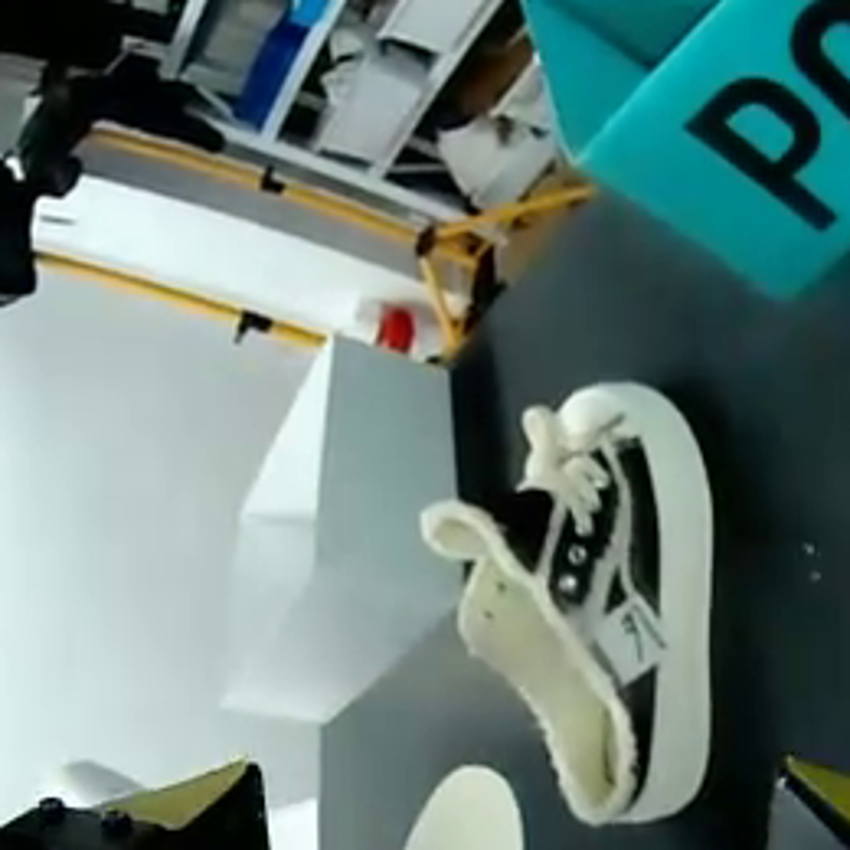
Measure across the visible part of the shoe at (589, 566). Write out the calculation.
True size ≈ 23.9 cm
Edges: (526, 408), (685, 806)
Apparent size = √((685 - 526)² + (806 - 408)²) = 429 px
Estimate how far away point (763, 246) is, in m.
0.325
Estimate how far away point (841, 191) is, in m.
0.288
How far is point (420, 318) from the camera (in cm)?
249.1
